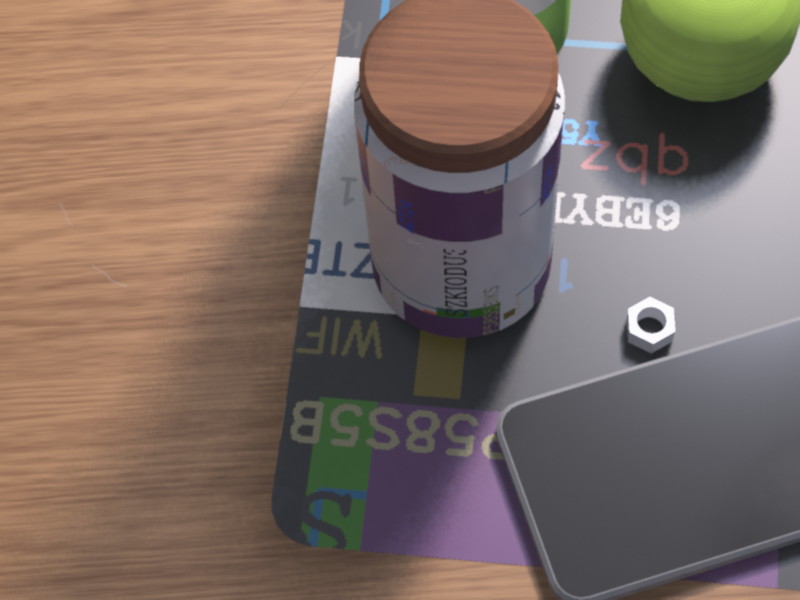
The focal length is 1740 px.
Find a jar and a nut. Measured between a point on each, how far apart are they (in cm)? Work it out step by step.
Jar: at (460, 161), depth ≈ 51.9 cm
Nut: at (656, 312), depth ≈ 62.6 cm
Difference in the image plane ≈ 8.7 cm
Depth difference = 62.6 - 51.9 = 10.7 cm
Straight-line distance = √(difference in the image plane² + depth difference²) = √(8.7² + 10.7²) = 13.8 cm
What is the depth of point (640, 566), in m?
0.580
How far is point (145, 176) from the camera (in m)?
0.666
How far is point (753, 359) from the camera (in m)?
0.612
